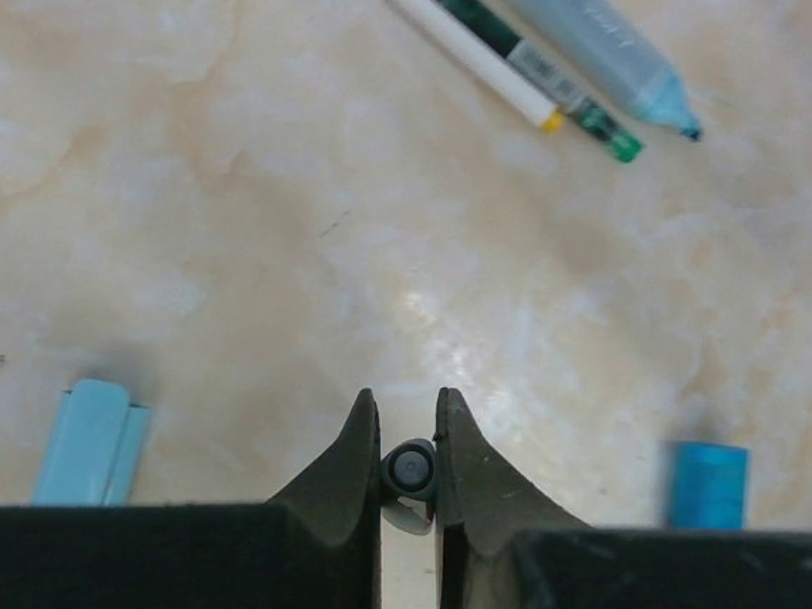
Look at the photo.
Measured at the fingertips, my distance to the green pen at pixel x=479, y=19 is 14.0 cm.
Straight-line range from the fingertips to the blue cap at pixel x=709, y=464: 12.7 cm.
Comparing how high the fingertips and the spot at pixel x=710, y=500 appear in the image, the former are higher.
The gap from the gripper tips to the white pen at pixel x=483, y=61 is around 12.7 cm.
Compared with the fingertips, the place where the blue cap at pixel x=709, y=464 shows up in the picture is lower.
